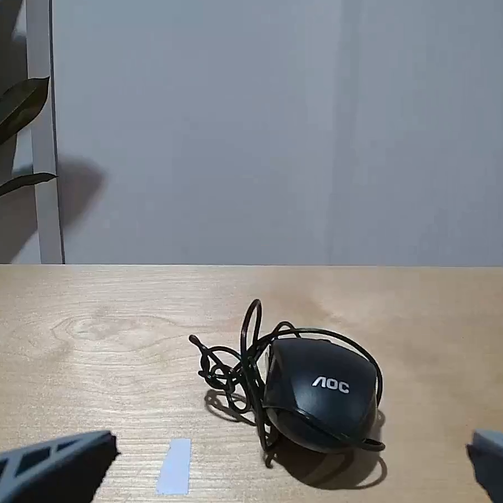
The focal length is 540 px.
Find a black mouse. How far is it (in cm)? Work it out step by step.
Location: (321, 388)
Edge pixels: (264, 388), (377, 403)
Size in pixels = sqrt((377 - 264)^2 + (403 - 388)^2) = 114 px
Physical size: about 5.3 cm
Distance = focal length * physical size / size in pixels = 540 * 5.3 / 114 = 25.1 cm
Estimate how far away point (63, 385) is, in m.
0.322
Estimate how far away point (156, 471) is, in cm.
24.7
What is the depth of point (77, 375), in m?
0.334
